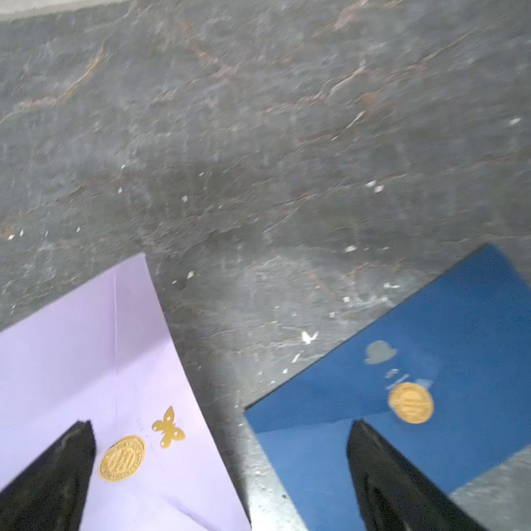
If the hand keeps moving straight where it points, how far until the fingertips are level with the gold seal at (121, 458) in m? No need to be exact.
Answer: 0.04 m.
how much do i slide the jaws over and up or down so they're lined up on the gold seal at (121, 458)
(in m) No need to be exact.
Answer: Left: 0.06 m and down: 0.07 m.
